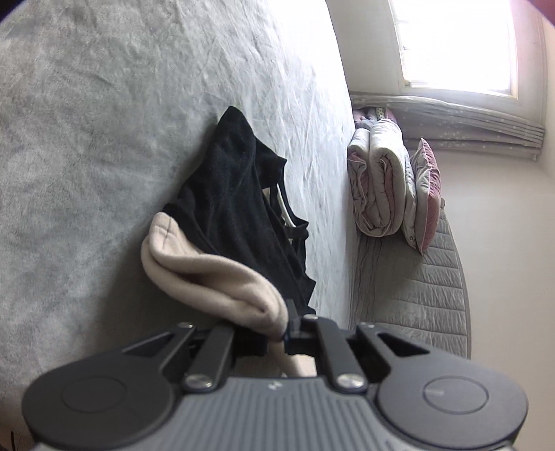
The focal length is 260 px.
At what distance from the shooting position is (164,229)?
0.15m

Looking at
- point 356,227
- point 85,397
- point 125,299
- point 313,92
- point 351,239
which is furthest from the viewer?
point 356,227

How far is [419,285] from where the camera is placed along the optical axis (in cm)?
118.3

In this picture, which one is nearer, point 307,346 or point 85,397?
point 85,397

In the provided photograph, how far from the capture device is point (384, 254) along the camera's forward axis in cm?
133.0

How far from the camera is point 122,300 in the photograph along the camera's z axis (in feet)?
0.50

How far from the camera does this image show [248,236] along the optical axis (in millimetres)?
295

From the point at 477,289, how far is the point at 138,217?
63.37 inches

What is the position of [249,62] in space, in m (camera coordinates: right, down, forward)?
(-0.034, -0.250, 0.292)

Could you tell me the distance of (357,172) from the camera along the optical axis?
1.12m

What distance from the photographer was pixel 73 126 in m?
0.11

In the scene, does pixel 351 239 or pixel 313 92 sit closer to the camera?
pixel 313 92

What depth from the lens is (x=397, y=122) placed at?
2130 mm

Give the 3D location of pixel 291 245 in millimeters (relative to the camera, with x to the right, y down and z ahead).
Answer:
(28, 1, 410)

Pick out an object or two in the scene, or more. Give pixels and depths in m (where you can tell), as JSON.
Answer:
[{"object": "grey quilted bench", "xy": [413, 298], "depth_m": 1.136}, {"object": "bright window", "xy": [458, 42]}, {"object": "pink pillow", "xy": [429, 199], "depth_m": 1.073}, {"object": "beige fleece garment", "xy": [215, 278], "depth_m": 0.111}, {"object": "grey bed cover", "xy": [87, 139], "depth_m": 0.118}]

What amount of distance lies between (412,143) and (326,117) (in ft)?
6.66

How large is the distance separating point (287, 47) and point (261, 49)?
0.15m

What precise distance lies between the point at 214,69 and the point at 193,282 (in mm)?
235
